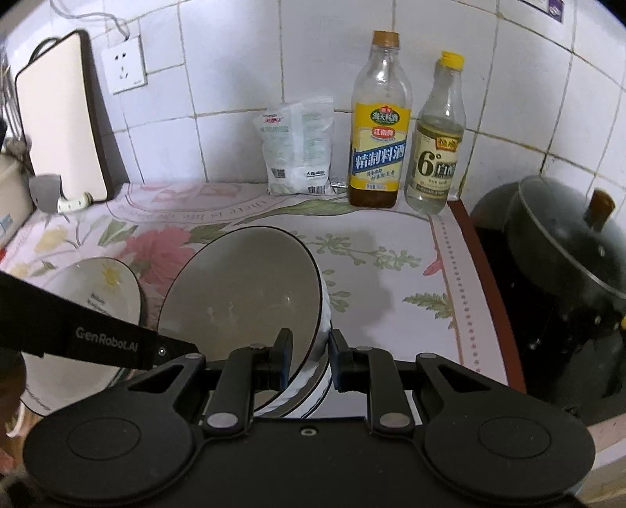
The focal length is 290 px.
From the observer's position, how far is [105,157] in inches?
16.86

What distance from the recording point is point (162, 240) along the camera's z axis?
0.392 meters

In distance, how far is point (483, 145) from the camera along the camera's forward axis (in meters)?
0.382

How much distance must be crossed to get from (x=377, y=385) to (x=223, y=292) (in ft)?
0.437

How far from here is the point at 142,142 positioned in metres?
0.448

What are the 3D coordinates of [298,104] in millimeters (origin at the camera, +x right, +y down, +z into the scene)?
(-14, -240, 371)

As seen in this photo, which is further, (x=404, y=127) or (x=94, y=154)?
(x=94, y=154)

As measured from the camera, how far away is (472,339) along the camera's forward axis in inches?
10.91

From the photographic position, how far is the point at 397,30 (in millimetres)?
280

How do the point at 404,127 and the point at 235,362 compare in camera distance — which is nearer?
the point at 235,362

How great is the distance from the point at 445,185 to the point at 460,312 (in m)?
0.197

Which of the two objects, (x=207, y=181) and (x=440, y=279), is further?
(x=207, y=181)

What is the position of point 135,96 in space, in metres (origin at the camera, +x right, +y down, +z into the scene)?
(-0.305, -0.307, 0.377)

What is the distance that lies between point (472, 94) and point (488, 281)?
0.279m

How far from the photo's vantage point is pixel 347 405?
23.8 cm

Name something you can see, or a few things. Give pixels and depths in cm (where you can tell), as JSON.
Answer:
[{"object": "clear vinegar bottle", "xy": [438, 141]}, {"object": "yellow-labelled bottle", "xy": [379, 129], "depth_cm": 34.3}, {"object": "white packet", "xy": [299, 149], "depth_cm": 40.2}, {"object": "dark lidded pot", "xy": [563, 250]}]

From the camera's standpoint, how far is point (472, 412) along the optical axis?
5.5 centimetres

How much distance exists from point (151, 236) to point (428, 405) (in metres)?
0.437
